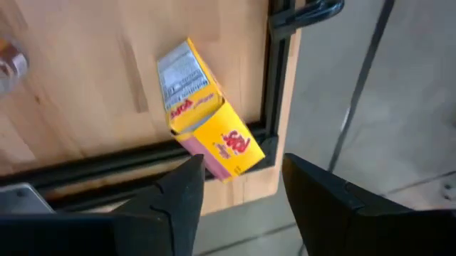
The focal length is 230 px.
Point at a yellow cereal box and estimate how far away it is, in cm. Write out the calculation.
Pixel: (209, 130)
Opposite edges: (172, 132), (225, 99)
Span in pixels = sqrt((225 - 172)**2 + (132 - 99)**2) = 62 px
Physical span ~ 3.8 cm
Distance from the camera = focal length * physical span / span in pixels = 230 * 3.8 / 62 = 14.1 cm
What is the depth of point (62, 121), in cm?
24.0
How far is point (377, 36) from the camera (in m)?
1.36
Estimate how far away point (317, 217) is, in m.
0.08
